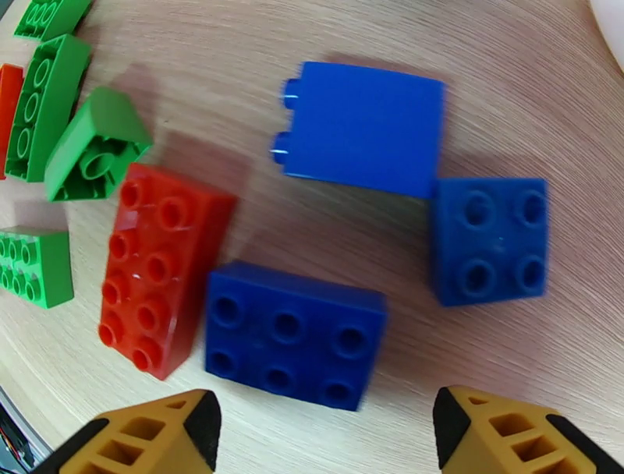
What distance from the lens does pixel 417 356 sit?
0.099 m

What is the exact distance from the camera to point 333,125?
7.8cm

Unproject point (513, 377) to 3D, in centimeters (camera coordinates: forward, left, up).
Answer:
(9.6, -6.9, -4.8)

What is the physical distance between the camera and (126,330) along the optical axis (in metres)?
0.089

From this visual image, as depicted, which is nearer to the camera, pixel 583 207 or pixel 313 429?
pixel 583 207

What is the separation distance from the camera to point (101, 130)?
7.3 cm

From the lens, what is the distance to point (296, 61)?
0.090m

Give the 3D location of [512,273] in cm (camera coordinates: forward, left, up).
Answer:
(7.2, -4.8, -0.7)

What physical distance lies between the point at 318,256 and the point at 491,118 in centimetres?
6.9

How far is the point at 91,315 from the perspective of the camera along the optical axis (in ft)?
0.377

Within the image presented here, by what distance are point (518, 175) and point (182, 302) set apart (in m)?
0.108

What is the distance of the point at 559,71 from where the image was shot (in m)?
0.078

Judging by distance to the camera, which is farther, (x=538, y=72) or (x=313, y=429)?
(x=313, y=429)

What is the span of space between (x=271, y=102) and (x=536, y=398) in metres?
0.143

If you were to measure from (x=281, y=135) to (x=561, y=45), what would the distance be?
0.109 metres

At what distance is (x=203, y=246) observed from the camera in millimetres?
89

